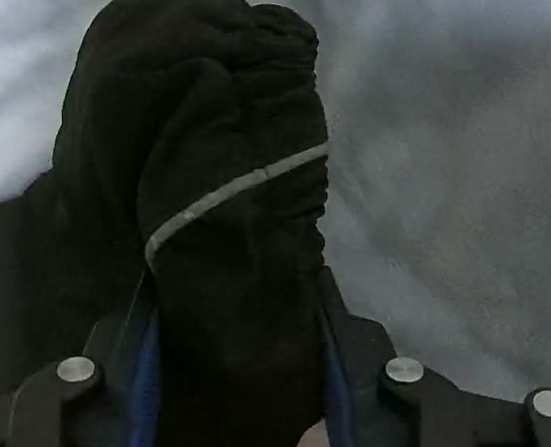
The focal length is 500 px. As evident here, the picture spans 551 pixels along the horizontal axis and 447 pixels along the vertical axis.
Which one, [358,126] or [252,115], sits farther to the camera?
[358,126]

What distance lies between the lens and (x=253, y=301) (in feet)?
0.338

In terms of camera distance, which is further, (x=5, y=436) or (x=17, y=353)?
(x=17, y=353)

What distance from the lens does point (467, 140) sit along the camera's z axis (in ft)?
0.505

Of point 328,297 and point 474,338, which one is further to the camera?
point 474,338

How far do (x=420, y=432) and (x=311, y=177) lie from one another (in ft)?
0.189

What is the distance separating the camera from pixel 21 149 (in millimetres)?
238

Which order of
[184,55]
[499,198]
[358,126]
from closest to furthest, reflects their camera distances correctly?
[184,55] < [499,198] < [358,126]

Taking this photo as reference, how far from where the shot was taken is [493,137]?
14.9 centimetres

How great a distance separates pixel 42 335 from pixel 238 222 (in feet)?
0.470

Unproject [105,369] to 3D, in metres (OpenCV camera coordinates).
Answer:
(-0.029, 0.027, 0.082)

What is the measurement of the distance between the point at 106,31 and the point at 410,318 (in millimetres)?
129

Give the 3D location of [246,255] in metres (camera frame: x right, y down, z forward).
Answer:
(-0.006, 0.007, 0.101)

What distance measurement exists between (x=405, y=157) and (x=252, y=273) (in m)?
0.088

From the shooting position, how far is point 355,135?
17.8cm

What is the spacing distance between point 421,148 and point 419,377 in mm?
101

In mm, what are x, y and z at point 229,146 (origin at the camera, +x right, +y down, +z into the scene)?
(-9, -16, 100)

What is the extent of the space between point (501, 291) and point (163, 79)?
0.120 metres

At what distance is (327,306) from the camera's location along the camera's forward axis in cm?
10.4

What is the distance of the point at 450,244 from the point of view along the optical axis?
0.516 feet

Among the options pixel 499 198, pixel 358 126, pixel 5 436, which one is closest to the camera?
pixel 5 436

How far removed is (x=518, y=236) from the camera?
5.71 inches

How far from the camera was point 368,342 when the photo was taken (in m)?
0.094
